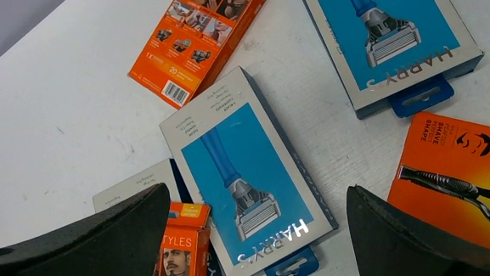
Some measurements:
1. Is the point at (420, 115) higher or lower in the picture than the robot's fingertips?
The point at (420, 115) is higher in the picture.
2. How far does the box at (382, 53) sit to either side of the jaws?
Looks like 10.3 cm right.
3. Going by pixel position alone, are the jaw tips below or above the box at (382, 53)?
The jaw tips appear below the box at (382, 53) in the shot.
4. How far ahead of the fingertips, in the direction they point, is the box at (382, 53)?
I'd say 17.9 cm.
